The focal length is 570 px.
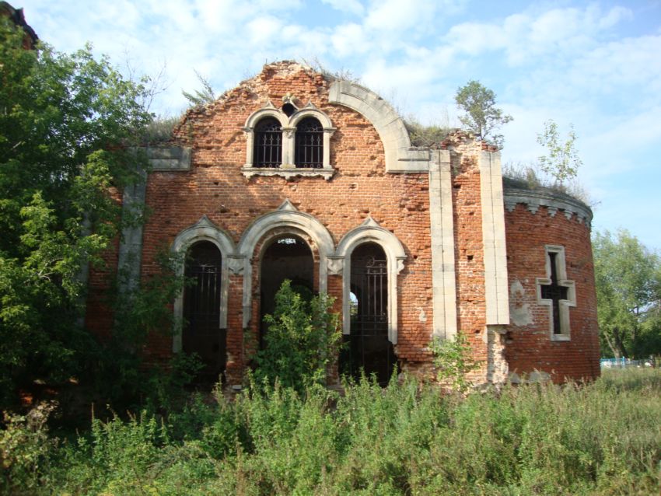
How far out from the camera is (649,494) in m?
6.07

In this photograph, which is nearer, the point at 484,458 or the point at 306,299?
the point at 484,458

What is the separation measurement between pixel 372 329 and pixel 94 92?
6684 mm

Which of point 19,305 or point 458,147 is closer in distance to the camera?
point 19,305

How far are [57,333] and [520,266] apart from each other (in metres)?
9.25

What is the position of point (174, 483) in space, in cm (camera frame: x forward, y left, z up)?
(660, 181, -274)

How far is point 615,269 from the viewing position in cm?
3619

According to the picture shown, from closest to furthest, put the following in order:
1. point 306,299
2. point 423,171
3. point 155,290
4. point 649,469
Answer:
1. point 649,469
2. point 155,290
3. point 423,171
4. point 306,299

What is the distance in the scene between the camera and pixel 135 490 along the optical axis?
624 cm

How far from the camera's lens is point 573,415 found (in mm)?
7672

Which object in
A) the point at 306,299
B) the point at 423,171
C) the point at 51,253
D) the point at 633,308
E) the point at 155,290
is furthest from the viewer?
the point at 633,308

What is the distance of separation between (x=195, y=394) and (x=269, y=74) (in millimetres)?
6627

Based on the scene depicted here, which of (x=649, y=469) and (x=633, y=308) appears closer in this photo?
(x=649, y=469)

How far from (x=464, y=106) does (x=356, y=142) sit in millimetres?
11768

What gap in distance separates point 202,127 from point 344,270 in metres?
4.20

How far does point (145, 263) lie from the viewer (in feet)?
36.2

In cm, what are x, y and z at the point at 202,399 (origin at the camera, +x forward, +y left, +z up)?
(1009, 228, -269)

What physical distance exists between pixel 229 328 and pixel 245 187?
282 cm

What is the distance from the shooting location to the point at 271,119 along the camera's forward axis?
11.8 meters

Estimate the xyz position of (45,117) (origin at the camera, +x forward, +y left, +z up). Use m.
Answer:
(8.76, 4.40, 2.02)

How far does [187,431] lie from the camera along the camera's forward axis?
8.57 metres

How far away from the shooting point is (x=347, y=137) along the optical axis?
11711mm

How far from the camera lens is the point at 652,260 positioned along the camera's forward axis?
3638cm
